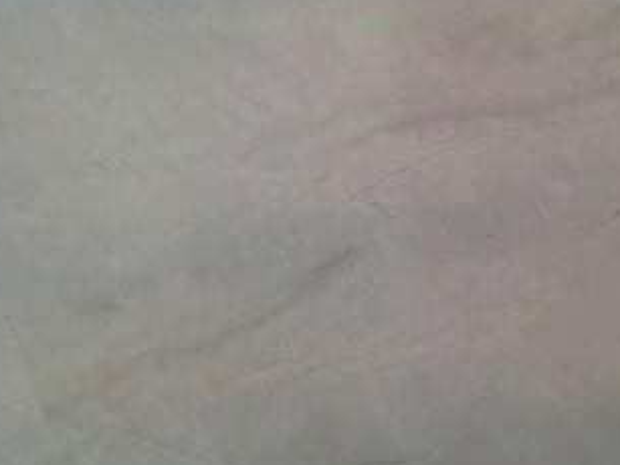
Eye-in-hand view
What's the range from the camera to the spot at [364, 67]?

Roughly 301 millimeters

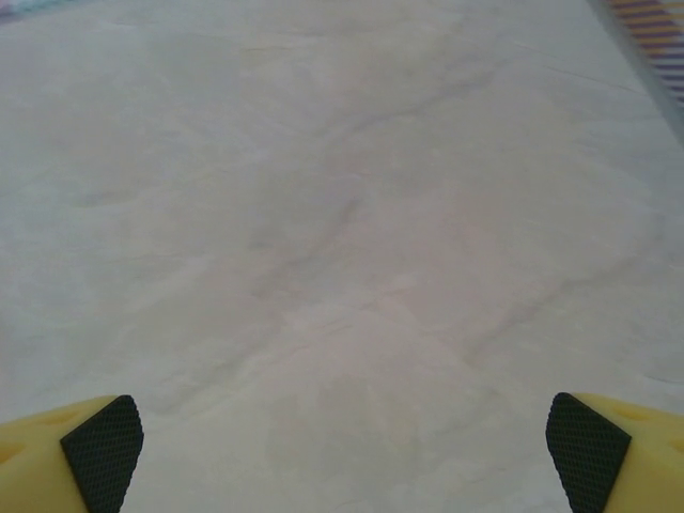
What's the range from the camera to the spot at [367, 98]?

Roughly 318 millimeters

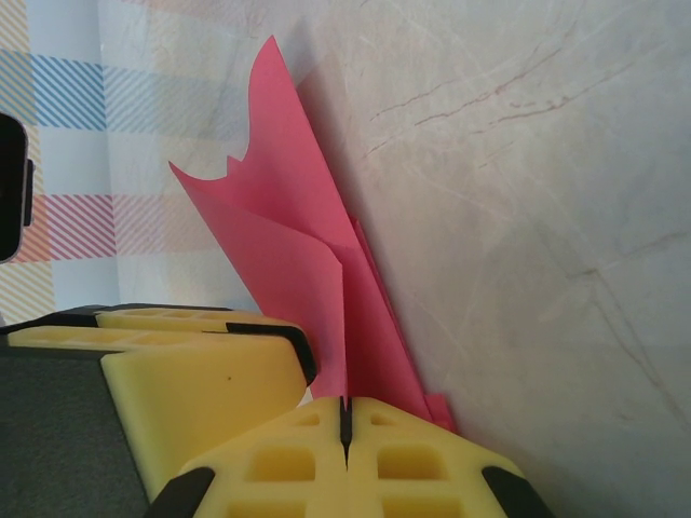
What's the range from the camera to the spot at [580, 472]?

Roughly 61 millimeters

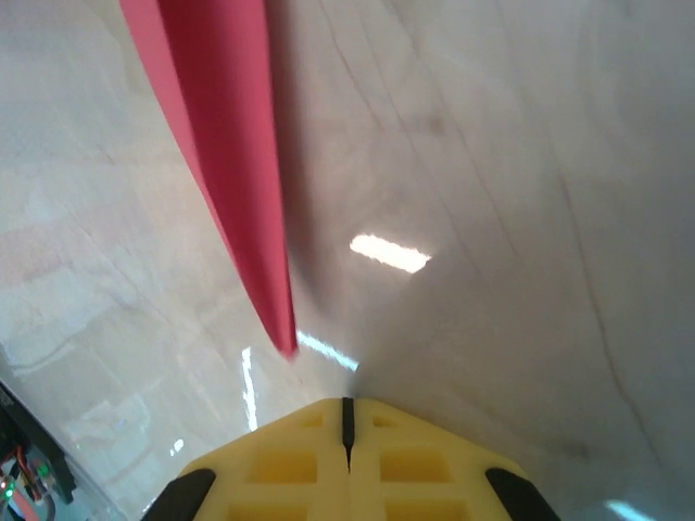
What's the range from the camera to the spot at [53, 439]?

Roughly 343 millimeters

